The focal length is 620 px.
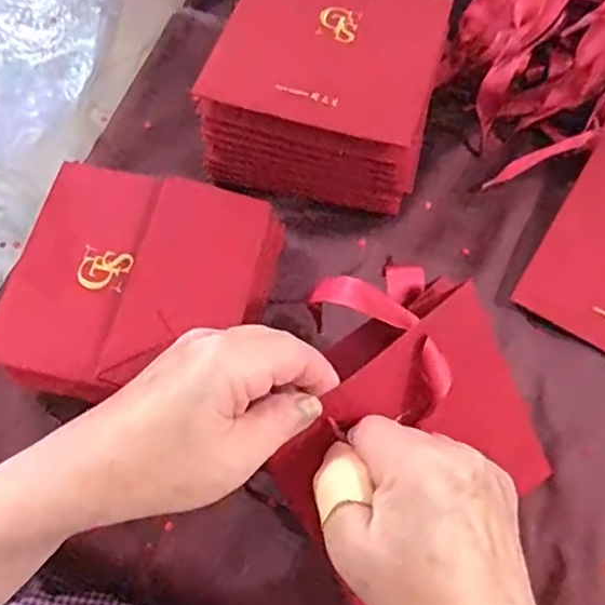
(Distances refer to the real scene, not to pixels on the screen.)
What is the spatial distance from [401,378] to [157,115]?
11.54 inches

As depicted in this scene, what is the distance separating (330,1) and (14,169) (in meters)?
0.253

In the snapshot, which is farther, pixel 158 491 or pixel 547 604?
pixel 547 604

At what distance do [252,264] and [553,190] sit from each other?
0.226m

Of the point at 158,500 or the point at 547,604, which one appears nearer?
the point at 158,500

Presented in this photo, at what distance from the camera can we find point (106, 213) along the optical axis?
382 millimetres

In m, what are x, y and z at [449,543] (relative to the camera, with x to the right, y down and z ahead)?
(0.057, 0.093, 0.242)

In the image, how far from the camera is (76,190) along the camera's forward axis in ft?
1.275

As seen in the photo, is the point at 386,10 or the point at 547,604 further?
the point at 386,10

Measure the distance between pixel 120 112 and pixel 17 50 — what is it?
108 mm

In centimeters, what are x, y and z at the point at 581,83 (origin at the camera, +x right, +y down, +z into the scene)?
(19.5, -15.3, 43.7)

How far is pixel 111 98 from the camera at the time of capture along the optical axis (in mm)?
484

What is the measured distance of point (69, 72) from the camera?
1.580 ft

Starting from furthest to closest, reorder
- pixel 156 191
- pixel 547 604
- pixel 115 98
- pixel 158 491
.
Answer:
pixel 115 98, pixel 156 191, pixel 547 604, pixel 158 491

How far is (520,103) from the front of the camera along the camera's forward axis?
1.516 ft

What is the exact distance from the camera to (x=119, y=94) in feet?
1.599

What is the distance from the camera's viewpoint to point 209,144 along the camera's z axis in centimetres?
42.0

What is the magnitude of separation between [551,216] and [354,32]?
0.606ft

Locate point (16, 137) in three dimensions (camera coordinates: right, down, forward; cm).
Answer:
(-20.7, -11.9, 44.3)

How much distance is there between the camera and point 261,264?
0.390 m

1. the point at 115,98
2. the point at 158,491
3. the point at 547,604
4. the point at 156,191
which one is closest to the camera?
the point at 158,491

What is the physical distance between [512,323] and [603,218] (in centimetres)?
9.6

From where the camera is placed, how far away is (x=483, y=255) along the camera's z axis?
0.433 meters
